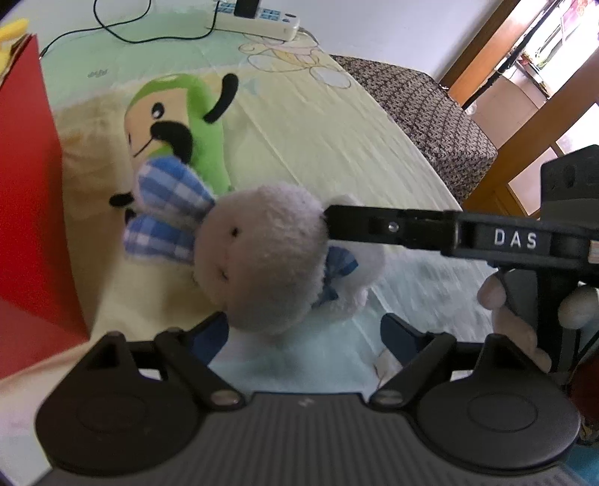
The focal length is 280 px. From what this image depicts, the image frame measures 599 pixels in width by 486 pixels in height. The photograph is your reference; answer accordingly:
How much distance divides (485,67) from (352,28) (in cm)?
88.4

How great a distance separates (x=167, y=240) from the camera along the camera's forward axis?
138 mm

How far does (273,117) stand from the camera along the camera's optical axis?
283 millimetres

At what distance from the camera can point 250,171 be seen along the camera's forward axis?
0.780ft

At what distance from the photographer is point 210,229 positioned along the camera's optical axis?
0.137 metres

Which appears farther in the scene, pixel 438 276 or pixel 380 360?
pixel 438 276

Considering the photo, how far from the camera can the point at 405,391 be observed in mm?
62

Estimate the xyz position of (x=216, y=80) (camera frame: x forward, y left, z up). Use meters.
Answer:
(0.285, 0.114, 0.211)

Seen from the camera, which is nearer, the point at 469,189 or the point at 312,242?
the point at 312,242

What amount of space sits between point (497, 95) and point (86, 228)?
250.1cm

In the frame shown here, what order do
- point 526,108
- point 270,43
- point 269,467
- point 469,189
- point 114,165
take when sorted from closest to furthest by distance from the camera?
point 269,467 < point 114,165 < point 270,43 < point 469,189 < point 526,108

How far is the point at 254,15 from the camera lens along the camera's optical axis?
33.8 centimetres

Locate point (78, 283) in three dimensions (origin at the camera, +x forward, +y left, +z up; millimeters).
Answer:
(145, 161, -23)

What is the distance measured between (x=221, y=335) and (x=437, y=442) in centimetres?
10.6

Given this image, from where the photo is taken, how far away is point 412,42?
2.527 feet

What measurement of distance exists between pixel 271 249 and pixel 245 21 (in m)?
0.459

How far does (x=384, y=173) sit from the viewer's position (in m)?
0.300

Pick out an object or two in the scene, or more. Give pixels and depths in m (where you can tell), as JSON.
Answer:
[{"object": "patterned stool", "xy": [423, 108], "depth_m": 0.750}, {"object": "white power strip", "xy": [258, 18], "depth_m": 0.348}, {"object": "red box", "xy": [26, 209]}, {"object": "black cable", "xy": [133, 42]}, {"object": "white plush bunny", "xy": [261, 257], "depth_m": 0.122}, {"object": "green plush toy", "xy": [187, 123], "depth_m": 0.151}]
